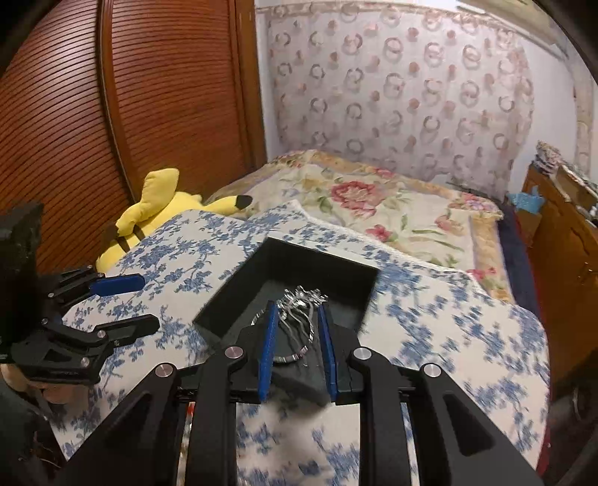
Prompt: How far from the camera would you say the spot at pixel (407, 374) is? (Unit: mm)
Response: 66 millimeters.

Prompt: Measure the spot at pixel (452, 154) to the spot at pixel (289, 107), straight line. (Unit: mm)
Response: 1498 millimeters.

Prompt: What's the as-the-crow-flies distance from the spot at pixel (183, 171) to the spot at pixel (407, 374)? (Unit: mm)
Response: 1067 millimeters.

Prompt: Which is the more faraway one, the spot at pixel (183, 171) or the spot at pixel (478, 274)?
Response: The spot at pixel (183, 171).

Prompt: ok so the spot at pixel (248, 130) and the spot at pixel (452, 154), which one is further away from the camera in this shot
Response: The spot at pixel (452, 154).

